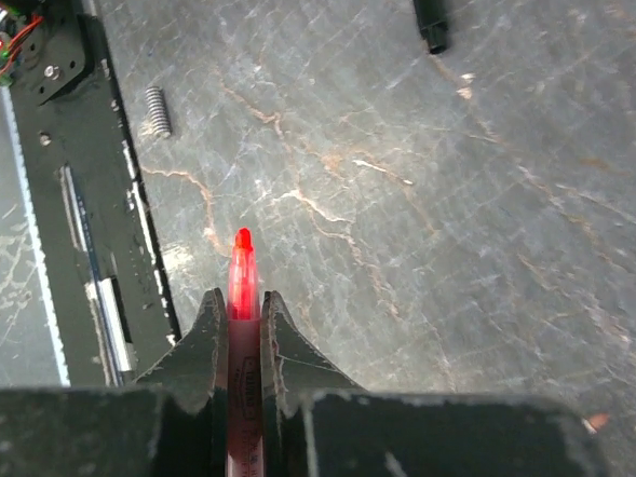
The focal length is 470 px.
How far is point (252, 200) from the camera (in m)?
0.285
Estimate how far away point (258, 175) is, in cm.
28.3
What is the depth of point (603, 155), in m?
0.196
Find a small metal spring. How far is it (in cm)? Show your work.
Location: (159, 118)
Edges: (151, 88), (163, 137)
Size in pixels = √((163 − 151)² + (137 − 88)²) = 50 px
True size ≈ 3.5 cm
Depth = focal length × true size ÷ size in pixels = 470 × 3.5 ÷ 50 = 32.9 cm
